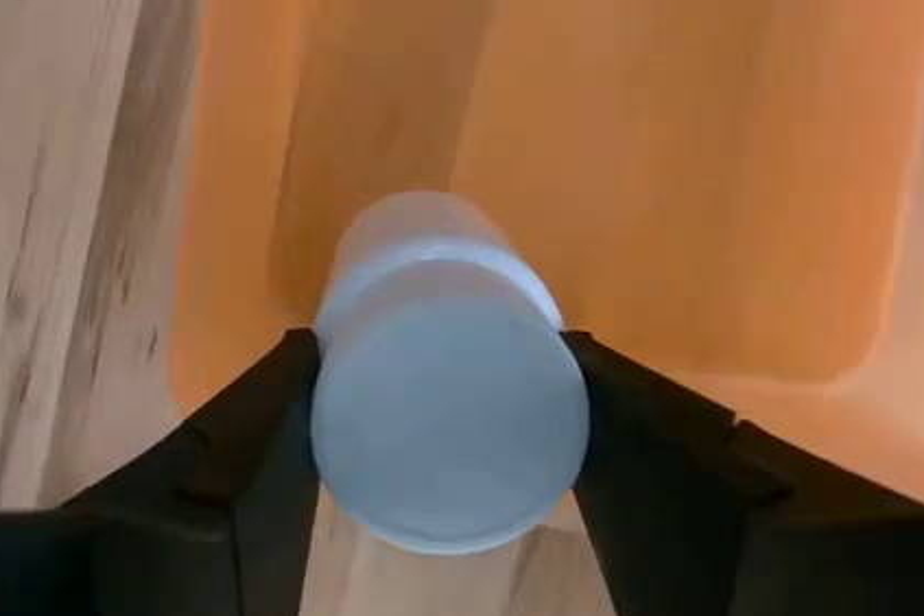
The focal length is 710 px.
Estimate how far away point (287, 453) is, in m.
0.08
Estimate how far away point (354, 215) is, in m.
0.18
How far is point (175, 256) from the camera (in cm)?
18.4
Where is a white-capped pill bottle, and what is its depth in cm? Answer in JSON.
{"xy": [446, 398], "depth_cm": 8.6}
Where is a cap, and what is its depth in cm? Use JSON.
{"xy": [335, 357], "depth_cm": 8.7}
